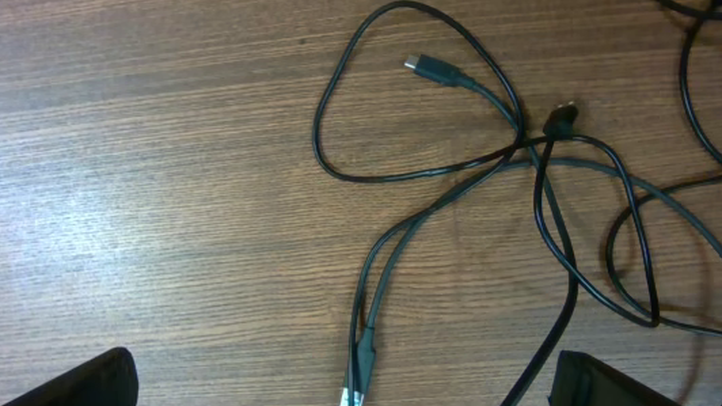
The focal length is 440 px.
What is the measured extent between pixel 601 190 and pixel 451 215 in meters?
0.09

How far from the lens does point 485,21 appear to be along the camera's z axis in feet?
0.86

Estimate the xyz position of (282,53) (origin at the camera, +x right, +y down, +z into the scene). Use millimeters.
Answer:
(-47, -89, 262)

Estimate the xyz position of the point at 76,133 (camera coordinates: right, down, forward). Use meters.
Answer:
(-0.172, -0.042, 0.261)

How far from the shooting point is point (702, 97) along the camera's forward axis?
257 mm

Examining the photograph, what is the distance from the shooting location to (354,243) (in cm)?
25.5

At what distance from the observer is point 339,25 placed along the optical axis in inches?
10.34

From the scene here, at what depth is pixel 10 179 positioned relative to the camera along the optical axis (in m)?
0.26

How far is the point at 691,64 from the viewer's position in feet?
0.85

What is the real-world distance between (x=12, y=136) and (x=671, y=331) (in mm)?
404

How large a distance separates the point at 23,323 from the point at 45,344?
18 millimetres

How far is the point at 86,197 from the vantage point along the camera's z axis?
259 mm

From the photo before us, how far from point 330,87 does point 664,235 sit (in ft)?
0.69

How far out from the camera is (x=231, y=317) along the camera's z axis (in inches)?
9.97

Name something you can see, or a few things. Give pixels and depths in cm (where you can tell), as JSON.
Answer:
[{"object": "longer connector", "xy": [358, 367], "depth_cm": 24.9}, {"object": "cables", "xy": [521, 136]}, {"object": "small flat plug", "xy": [424, 65], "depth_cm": 25.4}]
